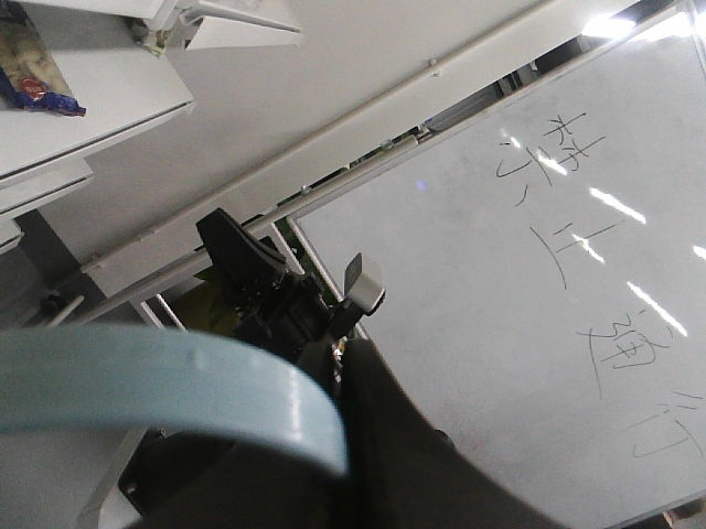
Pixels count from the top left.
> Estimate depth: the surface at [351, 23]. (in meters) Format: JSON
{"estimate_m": 1.36}
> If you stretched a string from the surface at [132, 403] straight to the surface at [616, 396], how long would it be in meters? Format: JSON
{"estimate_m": 1.49}
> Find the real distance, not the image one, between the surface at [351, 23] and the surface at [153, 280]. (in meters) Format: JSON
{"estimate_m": 0.79}
